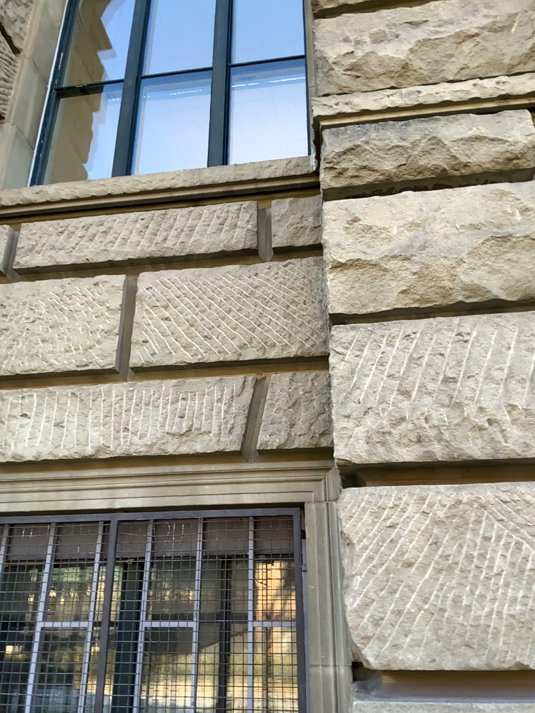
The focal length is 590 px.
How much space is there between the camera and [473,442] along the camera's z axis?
63.5 inches

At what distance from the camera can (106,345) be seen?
2387 millimetres

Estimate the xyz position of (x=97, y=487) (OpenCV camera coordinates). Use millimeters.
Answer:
(-633, 519, 2217)

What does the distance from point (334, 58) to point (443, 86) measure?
0.47 m

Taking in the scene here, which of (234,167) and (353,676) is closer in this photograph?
(353,676)

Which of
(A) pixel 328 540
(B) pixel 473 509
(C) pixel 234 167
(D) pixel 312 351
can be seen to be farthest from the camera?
(C) pixel 234 167

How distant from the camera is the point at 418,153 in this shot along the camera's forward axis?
2.07m

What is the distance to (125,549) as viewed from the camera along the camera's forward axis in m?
2.22

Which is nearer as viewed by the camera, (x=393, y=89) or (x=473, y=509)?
(x=473, y=509)

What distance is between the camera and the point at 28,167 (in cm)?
328

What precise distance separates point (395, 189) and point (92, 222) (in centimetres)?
135

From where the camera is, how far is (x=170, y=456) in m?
2.17

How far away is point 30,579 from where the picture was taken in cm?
225

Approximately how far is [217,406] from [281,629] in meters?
0.87

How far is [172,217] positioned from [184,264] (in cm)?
25

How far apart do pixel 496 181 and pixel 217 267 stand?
1.11 metres

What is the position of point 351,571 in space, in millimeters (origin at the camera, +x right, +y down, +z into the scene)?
(221, 578, 1538)

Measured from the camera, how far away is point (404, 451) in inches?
64.6

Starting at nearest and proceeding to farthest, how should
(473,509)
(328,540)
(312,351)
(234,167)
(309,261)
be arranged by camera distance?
(473,509), (328,540), (312,351), (309,261), (234,167)

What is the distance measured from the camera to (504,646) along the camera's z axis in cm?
141

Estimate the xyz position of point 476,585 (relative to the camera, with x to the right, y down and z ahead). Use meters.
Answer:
(0.52, 0.59, 1.47)

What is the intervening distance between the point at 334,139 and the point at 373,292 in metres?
0.66

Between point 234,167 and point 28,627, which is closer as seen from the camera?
point 28,627
